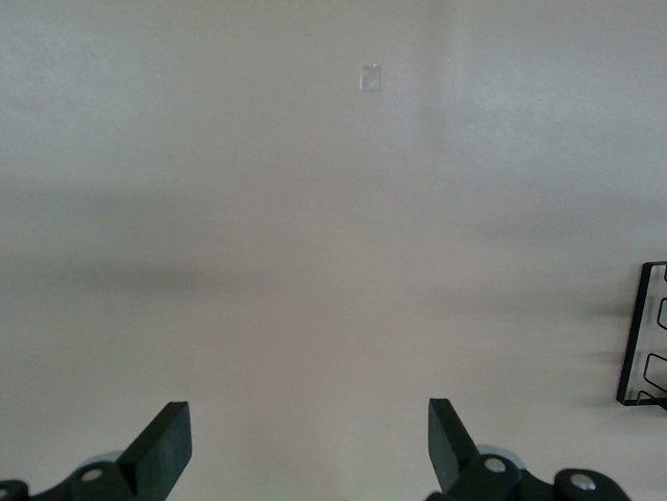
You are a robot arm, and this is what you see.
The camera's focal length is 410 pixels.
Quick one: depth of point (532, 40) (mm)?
approximately 469 mm
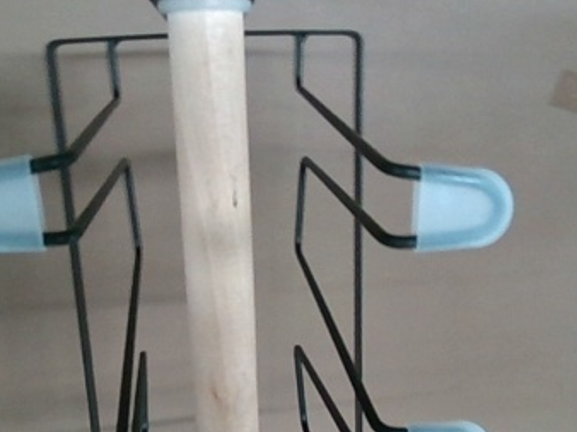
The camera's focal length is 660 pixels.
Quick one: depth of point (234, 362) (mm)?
approximately 133 mm
